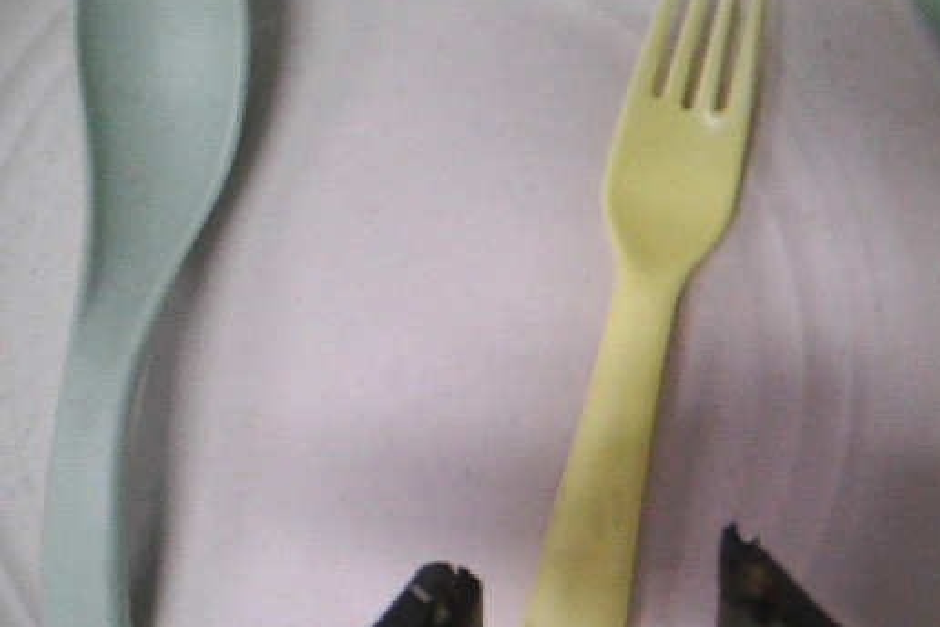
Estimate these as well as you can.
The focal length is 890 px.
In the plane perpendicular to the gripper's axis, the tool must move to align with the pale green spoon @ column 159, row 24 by eight centimetres left and seven centimetres up.
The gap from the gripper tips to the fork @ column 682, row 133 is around nine centimetres.
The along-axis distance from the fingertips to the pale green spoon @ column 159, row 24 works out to eight centimetres.
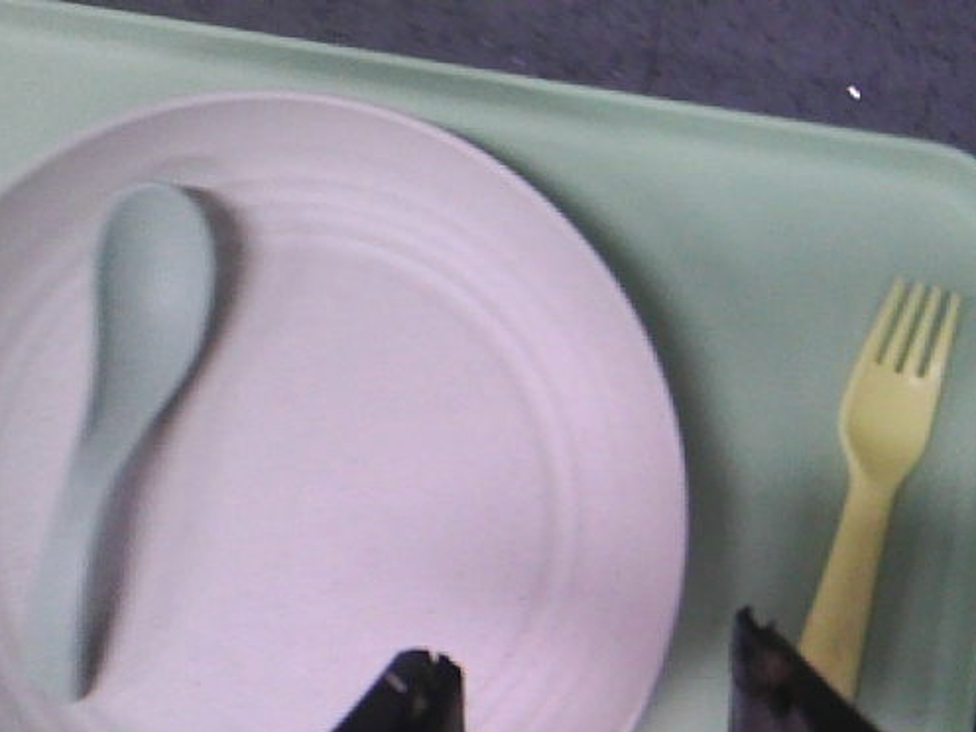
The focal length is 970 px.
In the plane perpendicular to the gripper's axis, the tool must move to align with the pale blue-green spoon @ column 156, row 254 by thirteen centimetres left and two centimetres up.
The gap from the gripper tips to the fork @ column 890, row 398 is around nineteen centimetres.
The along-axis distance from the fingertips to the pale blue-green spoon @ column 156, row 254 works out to nineteen centimetres.
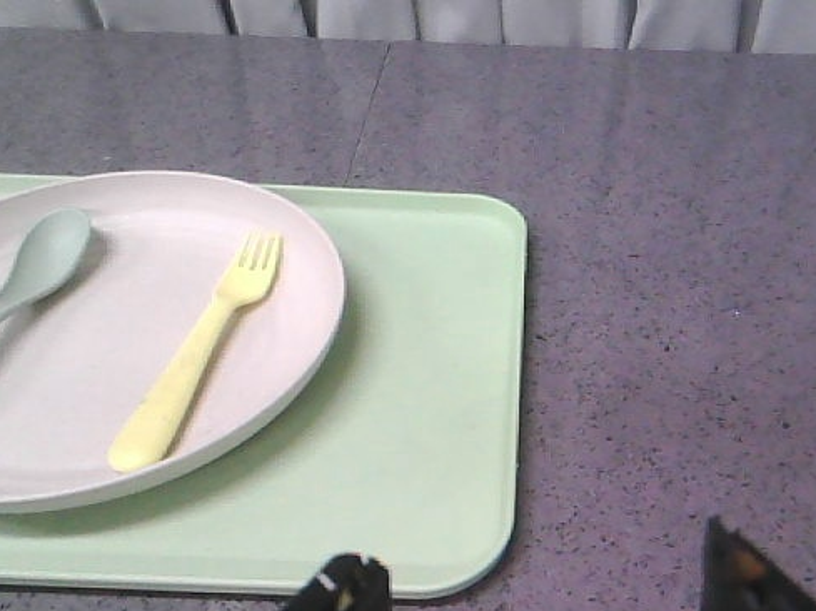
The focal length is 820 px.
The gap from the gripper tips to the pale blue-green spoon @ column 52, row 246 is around forty-one centimetres.
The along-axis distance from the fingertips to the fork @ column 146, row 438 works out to twenty-two centimetres.
